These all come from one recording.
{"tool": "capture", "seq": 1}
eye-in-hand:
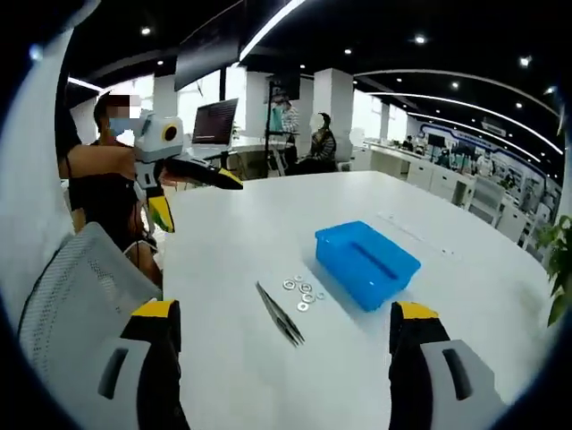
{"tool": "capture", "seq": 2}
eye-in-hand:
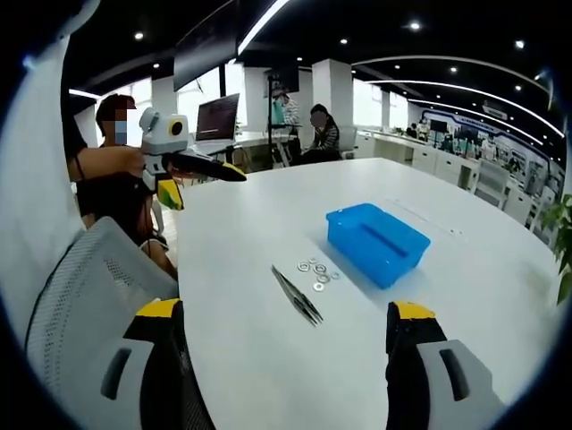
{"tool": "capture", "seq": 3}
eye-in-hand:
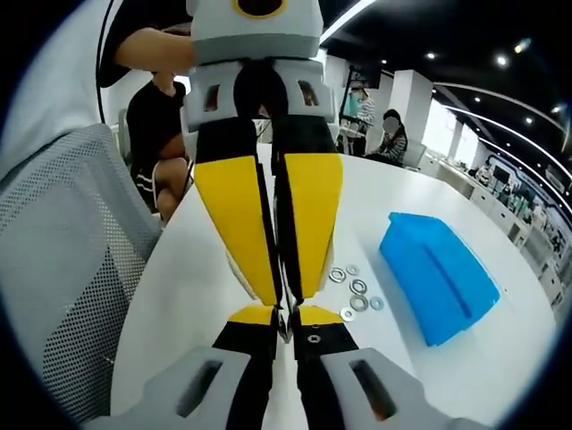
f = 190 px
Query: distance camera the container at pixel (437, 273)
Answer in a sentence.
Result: Looking through the camera, the container at pixel (437, 273) is about 0.13 meters away.
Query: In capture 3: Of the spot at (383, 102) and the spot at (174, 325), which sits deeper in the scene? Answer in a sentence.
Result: Depth comparison of the spot at (383, 102) and the spot at (174, 325): the farther is the spot at (383, 102).
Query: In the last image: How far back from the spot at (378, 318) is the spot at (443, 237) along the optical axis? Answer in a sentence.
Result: Relative to the spot at (378, 318), the spot at (443, 237) is further back by 0.07 meters.
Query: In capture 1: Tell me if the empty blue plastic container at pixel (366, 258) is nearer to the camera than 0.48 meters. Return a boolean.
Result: True
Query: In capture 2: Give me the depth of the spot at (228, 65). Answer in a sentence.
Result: Measured from the camera, the spot at (228, 65) is 3.12 meters away.
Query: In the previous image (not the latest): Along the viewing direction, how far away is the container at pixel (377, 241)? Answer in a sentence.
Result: From the lens, the container at pixel (377, 241) is about 0.34 meters away.
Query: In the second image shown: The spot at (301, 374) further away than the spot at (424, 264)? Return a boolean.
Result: False
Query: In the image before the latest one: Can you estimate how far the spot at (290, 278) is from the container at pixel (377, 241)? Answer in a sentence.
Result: A string stretched from the container at pixel (377, 241) to the spot at (290, 278) would measure 0.19 meters.
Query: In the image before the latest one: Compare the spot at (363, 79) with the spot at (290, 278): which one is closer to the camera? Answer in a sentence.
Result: Of the spot at (363, 79) and the spot at (290, 278), the camera is closer to the spot at (290, 278).
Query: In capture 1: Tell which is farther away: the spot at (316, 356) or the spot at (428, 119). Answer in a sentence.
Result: Of the spot at (316, 356) and the spot at (428, 119), the more distant from the viewpoint is the spot at (428, 119).
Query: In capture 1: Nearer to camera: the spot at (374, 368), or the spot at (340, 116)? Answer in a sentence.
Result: Comparing the spot at (374, 368) with the spot at (340, 116), the nearer to the camera is the spot at (374, 368).
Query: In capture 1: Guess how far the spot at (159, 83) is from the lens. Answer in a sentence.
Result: From the lens, the spot at (159, 83) is about 2.63 meters away.
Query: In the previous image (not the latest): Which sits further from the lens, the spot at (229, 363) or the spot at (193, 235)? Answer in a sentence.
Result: Comparing the spot at (193, 235) with the spot at (229, 363), the object at greater depth is the spot at (193, 235).
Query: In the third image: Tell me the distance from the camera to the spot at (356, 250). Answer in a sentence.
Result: Along the camera's viewing axis, the spot at (356, 250) is 0.22 meters out.
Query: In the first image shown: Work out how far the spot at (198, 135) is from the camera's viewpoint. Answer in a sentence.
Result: Looking through the camera, the spot at (198, 135) is about 0.86 meters away.
